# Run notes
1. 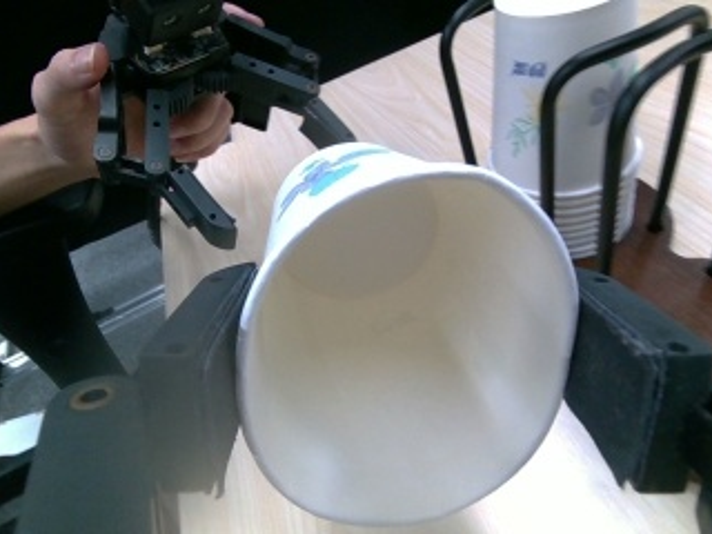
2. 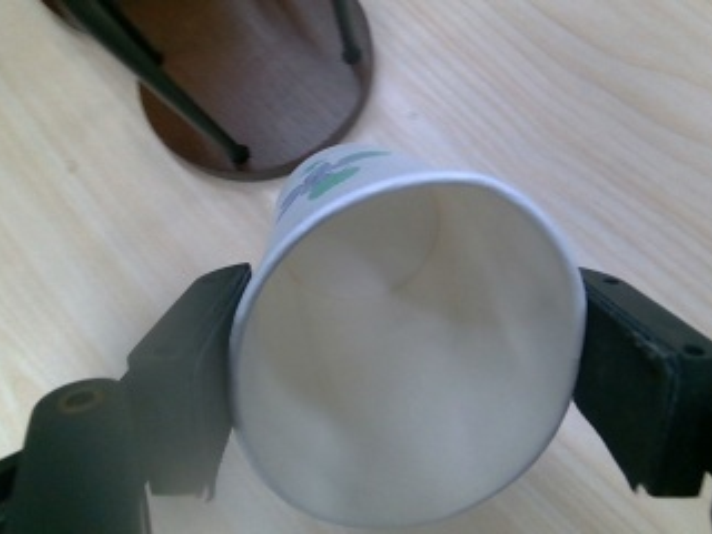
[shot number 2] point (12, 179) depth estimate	23 cm.
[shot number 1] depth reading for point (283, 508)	22 cm.
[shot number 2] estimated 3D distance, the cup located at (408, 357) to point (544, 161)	11 cm.
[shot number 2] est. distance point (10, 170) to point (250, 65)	13 cm.
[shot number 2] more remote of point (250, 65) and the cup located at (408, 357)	Point (250, 65).
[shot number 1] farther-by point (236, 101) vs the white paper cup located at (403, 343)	14 cm.
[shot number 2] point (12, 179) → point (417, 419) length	23 cm.
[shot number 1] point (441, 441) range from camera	10 cm.
